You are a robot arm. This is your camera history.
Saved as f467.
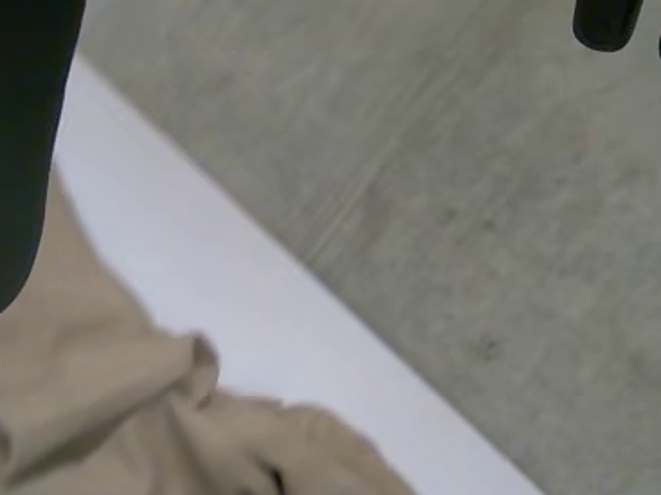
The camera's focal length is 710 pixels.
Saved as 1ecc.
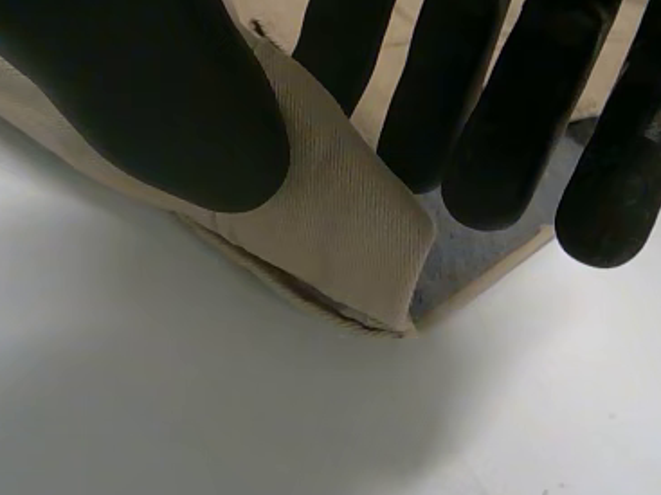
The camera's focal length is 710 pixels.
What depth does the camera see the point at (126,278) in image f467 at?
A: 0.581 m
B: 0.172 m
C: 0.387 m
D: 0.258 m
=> A
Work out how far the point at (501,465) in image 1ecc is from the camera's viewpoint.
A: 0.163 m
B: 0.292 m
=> A
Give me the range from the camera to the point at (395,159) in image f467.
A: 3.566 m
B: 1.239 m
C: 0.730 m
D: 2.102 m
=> C
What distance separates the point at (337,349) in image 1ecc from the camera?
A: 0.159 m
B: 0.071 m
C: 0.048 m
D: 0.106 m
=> A
